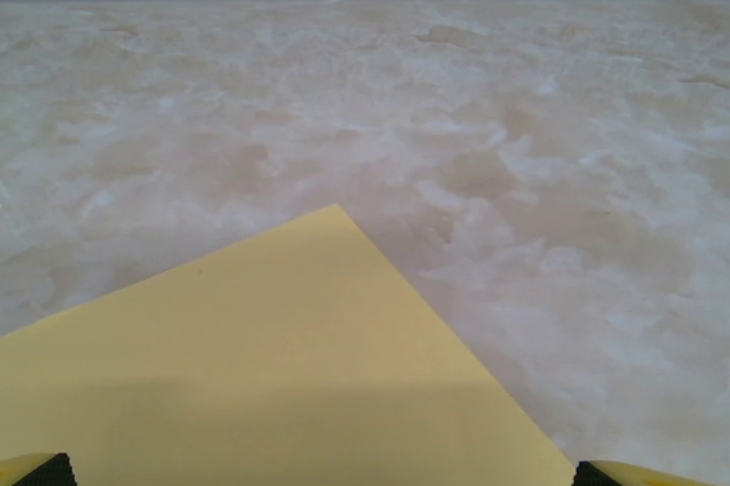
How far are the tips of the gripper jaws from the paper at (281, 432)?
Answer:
72 millimetres
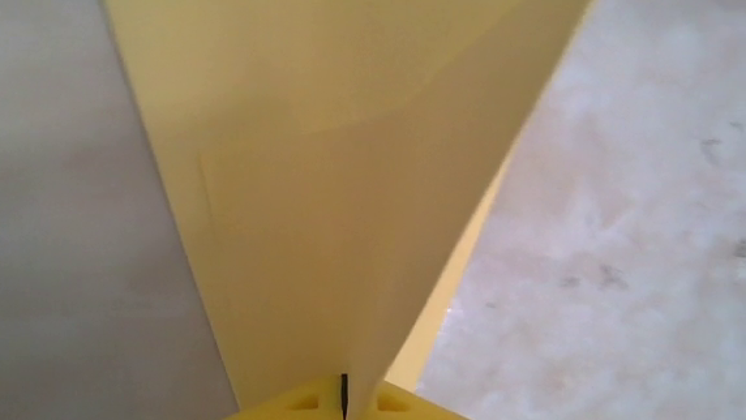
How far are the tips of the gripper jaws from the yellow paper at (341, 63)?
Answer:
66 millimetres
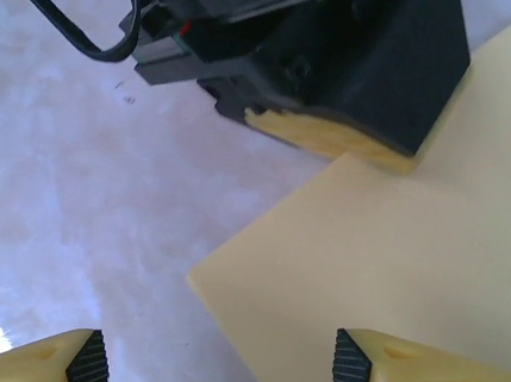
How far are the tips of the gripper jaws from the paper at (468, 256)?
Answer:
122 millimetres
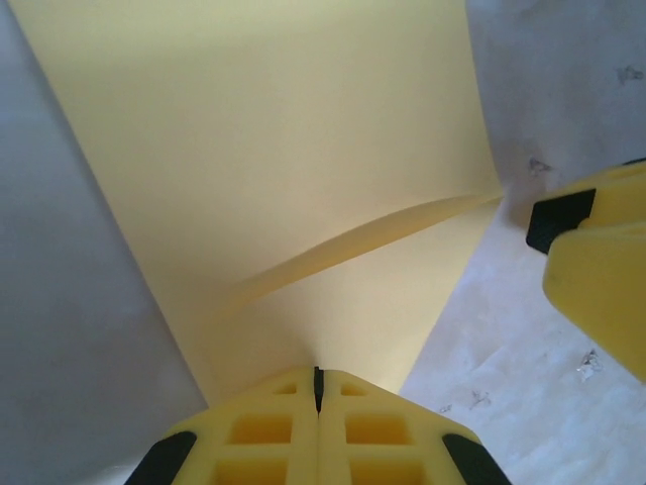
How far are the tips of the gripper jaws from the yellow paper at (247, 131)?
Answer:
62 millimetres
